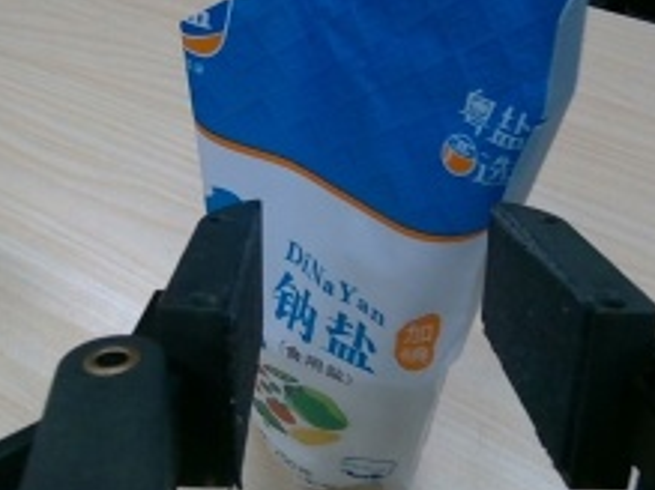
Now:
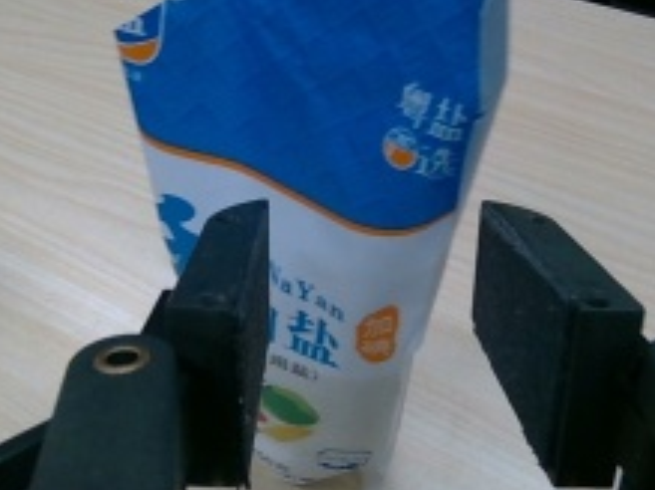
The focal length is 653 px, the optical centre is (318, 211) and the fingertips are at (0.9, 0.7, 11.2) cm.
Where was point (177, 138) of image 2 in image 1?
[233, 133]
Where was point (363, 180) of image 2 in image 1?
[417, 185]
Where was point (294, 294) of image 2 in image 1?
[336, 296]
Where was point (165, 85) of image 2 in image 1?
[226, 79]
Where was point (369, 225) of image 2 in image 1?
[419, 230]
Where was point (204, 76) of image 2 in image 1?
[265, 72]
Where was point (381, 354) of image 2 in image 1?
[418, 362]
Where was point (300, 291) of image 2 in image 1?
[342, 293]
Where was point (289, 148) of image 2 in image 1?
[343, 149]
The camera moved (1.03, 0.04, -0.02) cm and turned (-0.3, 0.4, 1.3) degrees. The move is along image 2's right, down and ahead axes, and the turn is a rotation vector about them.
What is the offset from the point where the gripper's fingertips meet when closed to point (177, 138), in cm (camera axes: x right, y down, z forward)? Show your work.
Same point in image 1: (233, 133)
Lens distortion: small
With the camera's turn undone = (233, 133) rotated by (0.3, -0.4, -1.3) degrees = (227, 131)
Shift in x = 227 − 177 = 50 px
Pixels from centre = 227 − 318 = -91 px
Depth = (focal length × move right − pixels from centre × move ahead) / shift = (653 × 1.03 − (-91) × (-0.02)) / 50 = (672.59 − 1.82) / 50 = 670.77 / 50 = 13.4 cm
Right of the camera = (x − centre x) × depth / focal length = (177 − 318) × 13.4 / 653 = -2.9 cm
Down from the camera = (y − centre y) × depth / focal length = (138 − 211) × 13.4 / 653 = -1.5 cm
From the fingertips = (right, down, depth) − fingertips = (-2.9, -1.5, 13.4) − (0.9, 0.7, 11.2) = (-3.8, -2.2, 2.2) cm
Is that point where the fingertips would close? no
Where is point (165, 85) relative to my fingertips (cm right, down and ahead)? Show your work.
Same point in image 1: (226, 79)
Lens distortion: small
With the camera's turn undone = (226, 79) rotated by (0.3, -0.4, -1.3) degrees = (218, 77)
Shift in x = 218 − 165 = 53 px
Pixels from centre = 218 − 318 = -100 px
Depth = (focal length × move right − pixels from centre × move ahead) / shift = (653 × 1.03 − (-100) × (-0.02)) / 53 = (672.59 − 2) / 53 = 670.59 / 53 = 12.7 cm
Right of the camera = (x − centre x) × depth / focal length = (165 − 318) × 12.7 / 653 = -3.0 cm
Down from the camera = (y − centre y) × depth / focal length = (85 − 211) × 12.7 / 653 = -2.5 cm
From the fingertips = (right, down, depth) − fingertips = (-3.0, -2.5, 12.7) − (0.9, 0.7, 11.2) = (-3.9, -3.2, 1.5) cm
Is that point where the fingertips would close? no
